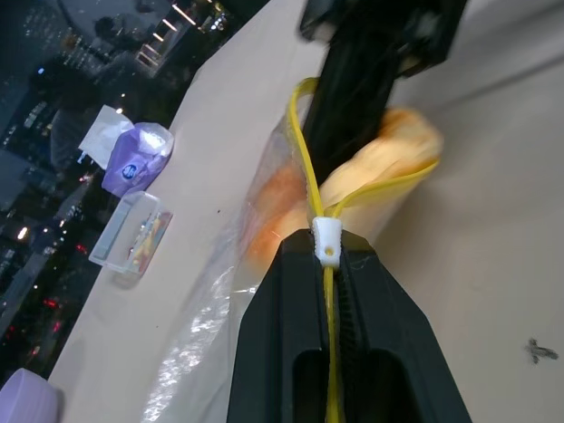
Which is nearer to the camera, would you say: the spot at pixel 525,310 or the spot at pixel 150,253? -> the spot at pixel 525,310
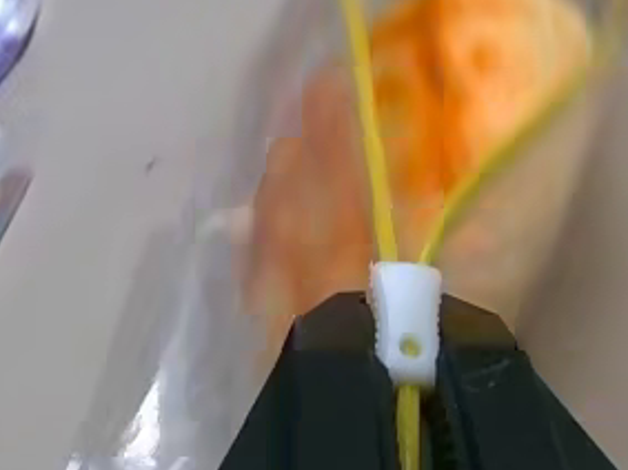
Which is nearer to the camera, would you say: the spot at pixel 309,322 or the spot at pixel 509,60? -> the spot at pixel 309,322
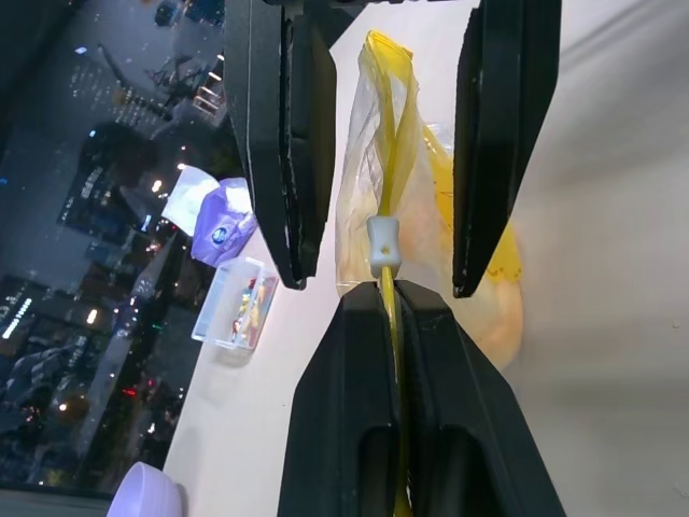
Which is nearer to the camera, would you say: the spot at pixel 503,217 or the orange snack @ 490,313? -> the spot at pixel 503,217
